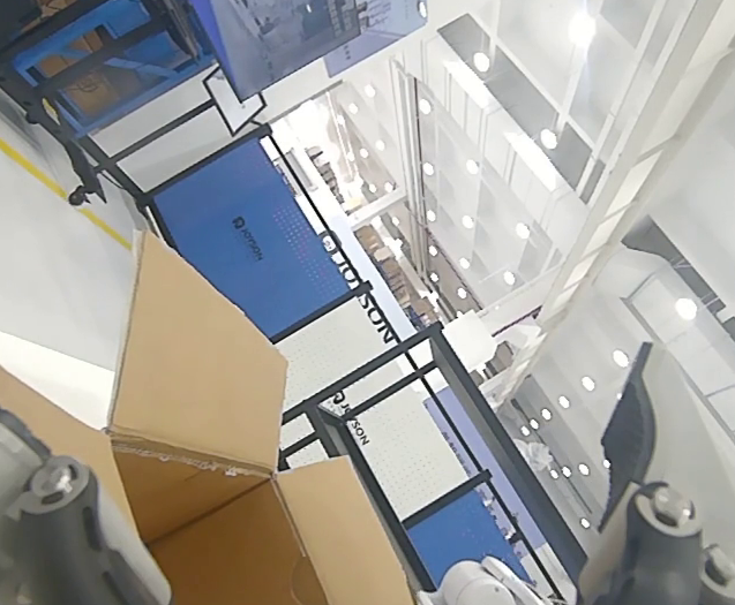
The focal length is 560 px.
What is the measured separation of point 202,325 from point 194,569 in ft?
0.96

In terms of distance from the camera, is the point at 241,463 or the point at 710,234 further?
the point at 710,234

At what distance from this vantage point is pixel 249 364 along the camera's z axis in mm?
476

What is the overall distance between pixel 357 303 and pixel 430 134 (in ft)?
11.62

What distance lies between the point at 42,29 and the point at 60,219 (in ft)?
2.77

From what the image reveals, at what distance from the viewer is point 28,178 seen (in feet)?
8.19

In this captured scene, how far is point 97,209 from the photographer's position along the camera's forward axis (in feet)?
10.43

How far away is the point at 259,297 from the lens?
12.016 feet

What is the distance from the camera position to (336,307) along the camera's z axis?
355.1 centimetres

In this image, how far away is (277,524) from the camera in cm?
53.7

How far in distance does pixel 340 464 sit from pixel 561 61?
5.37 metres

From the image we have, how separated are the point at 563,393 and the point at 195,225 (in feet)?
16.15

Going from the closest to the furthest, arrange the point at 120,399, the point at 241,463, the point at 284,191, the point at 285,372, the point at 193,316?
1. the point at 120,399
2. the point at 193,316
3. the point at 241,463
4. the point at 285,372
5. the point at 284,191

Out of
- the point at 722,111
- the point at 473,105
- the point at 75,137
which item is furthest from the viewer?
the point at 473,105

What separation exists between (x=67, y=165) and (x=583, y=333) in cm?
600.6

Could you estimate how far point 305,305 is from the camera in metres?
3.60

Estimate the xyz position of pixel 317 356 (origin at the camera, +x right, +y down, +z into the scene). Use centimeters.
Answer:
(-31.2, 34.2, 347.3)

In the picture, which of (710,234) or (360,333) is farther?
(710,234)

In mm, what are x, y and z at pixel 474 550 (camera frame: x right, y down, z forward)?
(607, 1402, 3046)

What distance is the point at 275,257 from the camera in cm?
374.1

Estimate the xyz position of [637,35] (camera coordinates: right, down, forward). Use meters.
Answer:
(2.210, -2.193, 4.508)

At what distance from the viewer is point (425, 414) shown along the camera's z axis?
3305mm

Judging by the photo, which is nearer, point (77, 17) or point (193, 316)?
point (193, 316)
